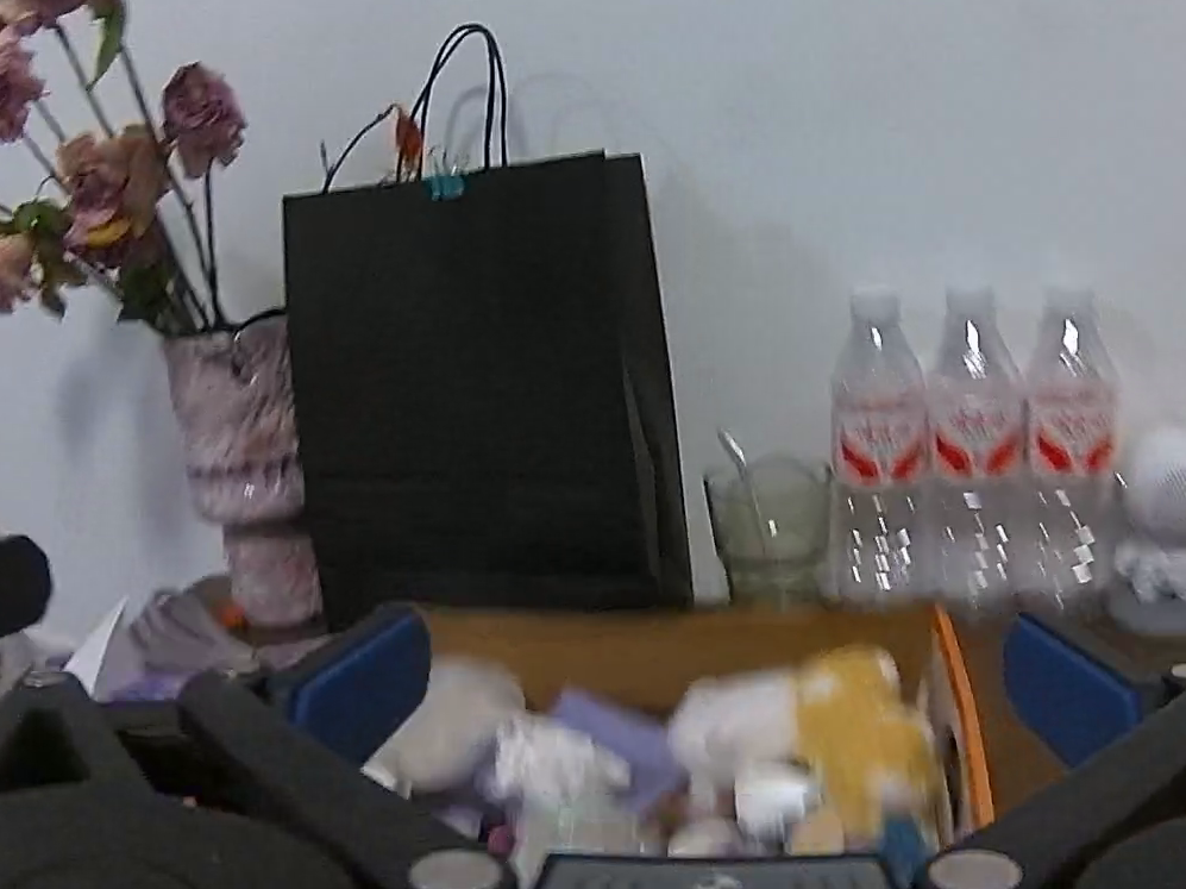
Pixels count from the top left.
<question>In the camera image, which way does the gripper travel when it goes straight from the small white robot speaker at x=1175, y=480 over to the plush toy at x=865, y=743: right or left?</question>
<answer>Left</answer>
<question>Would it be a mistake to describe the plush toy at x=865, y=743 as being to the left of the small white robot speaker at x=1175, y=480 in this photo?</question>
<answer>No</answer>
